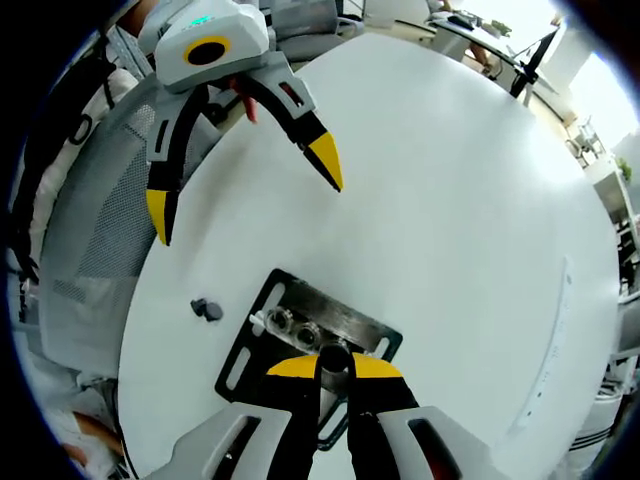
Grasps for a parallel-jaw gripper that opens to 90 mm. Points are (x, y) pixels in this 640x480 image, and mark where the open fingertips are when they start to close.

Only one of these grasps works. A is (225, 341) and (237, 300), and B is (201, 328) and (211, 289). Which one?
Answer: B

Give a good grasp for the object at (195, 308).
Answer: [[204, 328], [212, 291]]

